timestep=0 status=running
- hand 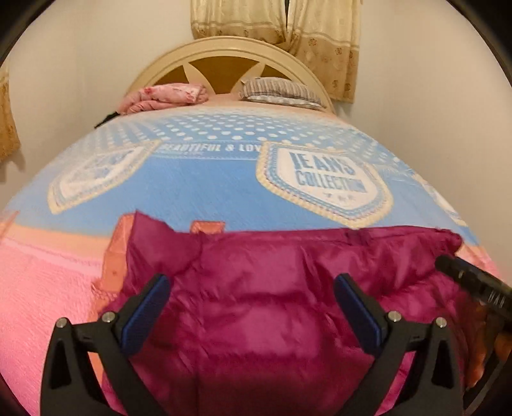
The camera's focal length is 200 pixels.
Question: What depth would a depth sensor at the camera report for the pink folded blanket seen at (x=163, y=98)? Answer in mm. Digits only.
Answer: 901

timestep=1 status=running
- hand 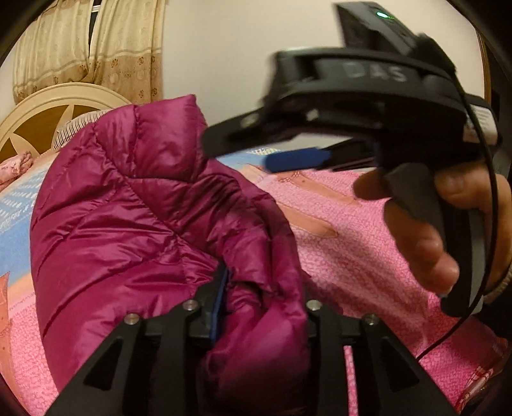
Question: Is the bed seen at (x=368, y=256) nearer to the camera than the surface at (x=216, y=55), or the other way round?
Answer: bed seen at (x=368, y=256)

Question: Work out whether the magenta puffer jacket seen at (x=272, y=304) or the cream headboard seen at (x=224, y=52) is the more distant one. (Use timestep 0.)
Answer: cream headboard

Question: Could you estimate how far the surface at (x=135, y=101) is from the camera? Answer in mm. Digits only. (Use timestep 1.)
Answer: 1298

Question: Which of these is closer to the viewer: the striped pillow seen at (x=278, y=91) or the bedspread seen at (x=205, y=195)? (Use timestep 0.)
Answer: bedspread

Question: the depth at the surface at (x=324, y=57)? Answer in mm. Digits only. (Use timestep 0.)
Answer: 1156

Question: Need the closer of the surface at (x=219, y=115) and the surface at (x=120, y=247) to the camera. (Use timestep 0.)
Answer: surface at (x=120, y=247)

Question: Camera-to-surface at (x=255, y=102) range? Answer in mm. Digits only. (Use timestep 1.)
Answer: 1393

